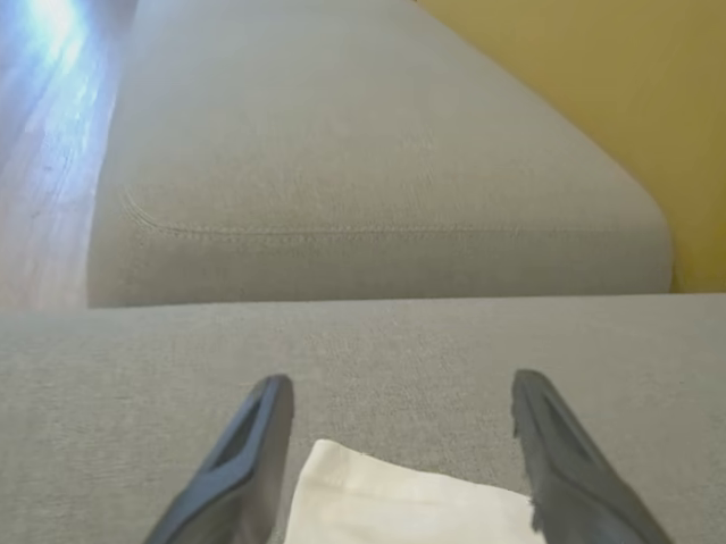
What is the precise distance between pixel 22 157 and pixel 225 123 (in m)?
0.87

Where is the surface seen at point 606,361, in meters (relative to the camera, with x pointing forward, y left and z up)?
(0.290, -0.132, -0.048)

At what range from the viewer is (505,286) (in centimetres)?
49.6

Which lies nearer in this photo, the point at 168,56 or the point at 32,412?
the point at 32,412

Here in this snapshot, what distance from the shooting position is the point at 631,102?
0.69 m

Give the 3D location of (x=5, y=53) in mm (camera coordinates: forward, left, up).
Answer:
(1660, 995, 604)

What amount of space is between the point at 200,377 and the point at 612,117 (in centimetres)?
65.5

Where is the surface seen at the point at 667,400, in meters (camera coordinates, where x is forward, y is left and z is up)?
(0.266, -0.154, -0.064)

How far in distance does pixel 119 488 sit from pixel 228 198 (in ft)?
0.94

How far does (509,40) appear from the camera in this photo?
0.97m

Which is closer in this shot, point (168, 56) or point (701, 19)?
point (701, 19)

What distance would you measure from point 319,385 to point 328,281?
202mm

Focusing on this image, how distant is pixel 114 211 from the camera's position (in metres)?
0.46

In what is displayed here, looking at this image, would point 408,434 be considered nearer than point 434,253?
Yes

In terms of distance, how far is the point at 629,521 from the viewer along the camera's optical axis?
6.6 centimetres

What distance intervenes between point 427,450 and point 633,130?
23.65 inches

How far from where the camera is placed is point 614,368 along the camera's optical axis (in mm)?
284

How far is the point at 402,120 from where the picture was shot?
0.58 metres

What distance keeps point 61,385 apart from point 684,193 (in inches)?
24.37

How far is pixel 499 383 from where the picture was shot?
26.6 cm

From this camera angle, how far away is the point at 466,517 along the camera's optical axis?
19.3 centimetres

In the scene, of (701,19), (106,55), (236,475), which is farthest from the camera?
(106,55)

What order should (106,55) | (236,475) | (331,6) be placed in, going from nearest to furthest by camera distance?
(236,475) → (331,6) → (106,55)
